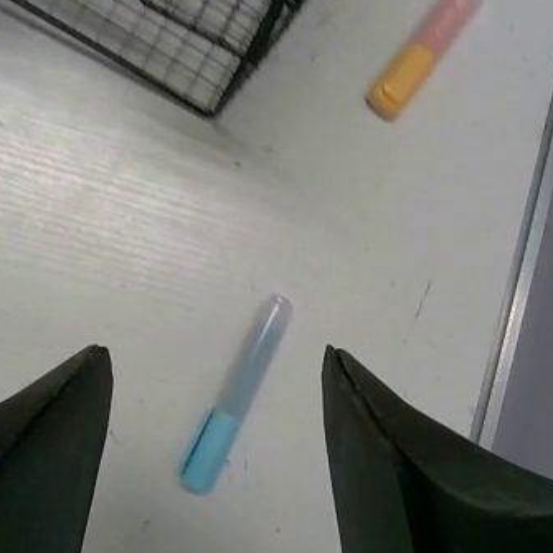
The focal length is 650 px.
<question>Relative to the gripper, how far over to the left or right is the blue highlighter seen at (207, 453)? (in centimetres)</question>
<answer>left 1.4 cm</answer>
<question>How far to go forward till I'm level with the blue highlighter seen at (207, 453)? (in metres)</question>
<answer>0.074 m</answer>
